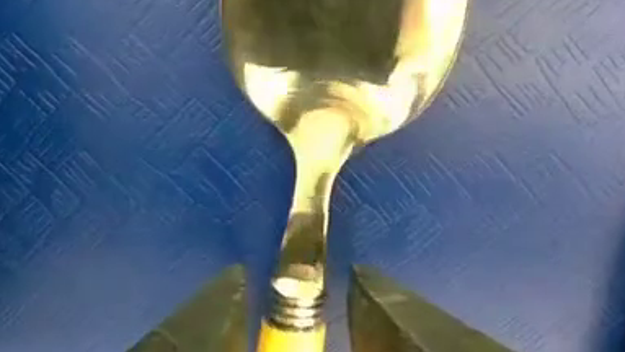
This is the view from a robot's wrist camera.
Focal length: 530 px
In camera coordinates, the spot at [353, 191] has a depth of 11 centimetres.
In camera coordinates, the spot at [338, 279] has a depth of 12 centimetres.
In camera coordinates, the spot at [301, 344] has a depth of 10 centimetres.
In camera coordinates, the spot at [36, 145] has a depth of 11 centimetres.
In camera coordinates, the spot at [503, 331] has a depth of 12 centimetres.
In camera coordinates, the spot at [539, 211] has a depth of 11 centimetres.
